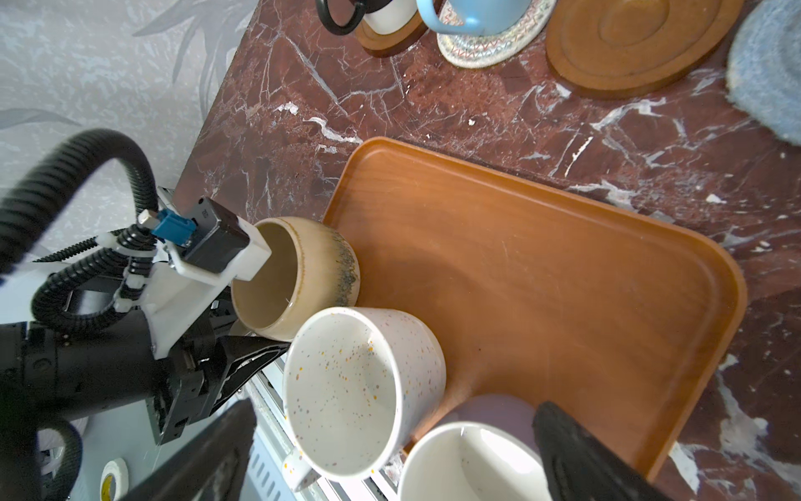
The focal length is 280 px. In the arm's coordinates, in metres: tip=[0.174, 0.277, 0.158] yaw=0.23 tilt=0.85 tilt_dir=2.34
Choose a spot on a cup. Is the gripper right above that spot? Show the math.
Cup: at (307, 279)
Spot straight below the gripper: (482, 361)
Error right in the image ≈ -0.103 m
Error up in the image ≈ 0.058 m
Image right, in the arm's axes = (cos(yaw), sin(yaw)) = (cos(0.23), sin(0.23)) = (0.974, 0.228)
Image up, in the arm's axes = (-sin(yaw), cos(yaw)) = (-0.228, 0.974)
Move = error right × image right + error up × image up = -0.103 × (0.974, 0.228) + 0.058 × (-0.228, 0.974) = (-0.114, 0.033) m
Goal = tip + move = (0.174, 0.277) + (-0.114, 0.033) = (0.060, 0.310) m
Length of the move = √((-0.114)² + 0.033²) = 0.119 m
Lined up (within 0.02 m)? 0.119 ≥ 0.02, so no
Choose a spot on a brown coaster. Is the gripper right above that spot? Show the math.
Brown coaster: at (624, 47)
Spot straight below the gripper: (482, 361)
Error right in the image ≈ 0.117 m
Error up in the image ≈ 0.206 m
Image right, in the arm's axes = (cos(yaw), sin(yaw)) = (cos(0.23), sin(0.23)) = (0.974, 0.228)
Image up, in the arm's axes = (-sin(yaw), cos(yaw)) = (-0.228, 0.974)
Move = error right × image right + error up × image up = 0.117 × (0.974, 0.228) + 0.206 × (-0.228, 0.974) = (0.067, 0.227) m
Goal = tip + move = (0.174, 0.277) + (0.067, 0.227) = (0.241, 0.504) m
Length of the move = √(0.067² + 0.227²) = 0.237 m
Lined up (within 0.02 m)? 0.237 ≥ 0.02, so no
